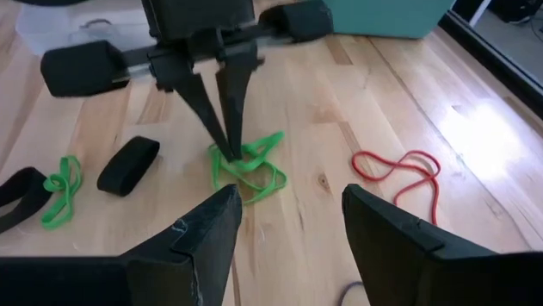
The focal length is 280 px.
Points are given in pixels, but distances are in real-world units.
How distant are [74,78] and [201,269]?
147 mm

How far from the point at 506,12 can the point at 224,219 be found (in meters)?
3.315

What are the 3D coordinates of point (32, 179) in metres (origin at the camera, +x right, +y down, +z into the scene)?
(-0.172, 0.019, 0.198)

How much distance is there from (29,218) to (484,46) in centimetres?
52.6

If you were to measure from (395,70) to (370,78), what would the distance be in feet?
0.139

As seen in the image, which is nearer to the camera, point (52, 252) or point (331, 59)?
point (52, 252)

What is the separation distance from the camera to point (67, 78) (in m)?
0.152

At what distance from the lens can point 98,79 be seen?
6.15 inches

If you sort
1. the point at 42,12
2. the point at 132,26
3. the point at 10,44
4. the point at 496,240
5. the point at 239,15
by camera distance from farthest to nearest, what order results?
the point at 10,44, the point at 42,12, the point at 132,26, the point at 496,240, the point at 239,15

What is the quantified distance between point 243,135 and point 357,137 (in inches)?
4.39

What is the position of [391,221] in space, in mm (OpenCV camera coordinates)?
(32, 18, 75)

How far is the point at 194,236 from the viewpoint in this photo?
0.214ft

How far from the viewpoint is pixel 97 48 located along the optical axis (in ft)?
0.512

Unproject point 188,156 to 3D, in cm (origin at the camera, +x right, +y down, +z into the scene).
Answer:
(-7.2, 0.3, 24.4)

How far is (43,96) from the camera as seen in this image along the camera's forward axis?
0.900ft

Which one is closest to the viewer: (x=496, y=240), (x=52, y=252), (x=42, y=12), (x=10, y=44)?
(x=52, y=252)

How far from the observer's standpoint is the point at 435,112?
307 mm

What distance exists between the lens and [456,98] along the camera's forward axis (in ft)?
1.069

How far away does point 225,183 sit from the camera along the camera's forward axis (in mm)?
230

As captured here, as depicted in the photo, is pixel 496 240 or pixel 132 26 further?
pixel 132 26

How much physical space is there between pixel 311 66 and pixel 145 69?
212 millimetres

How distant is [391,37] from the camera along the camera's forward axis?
1.317 feet
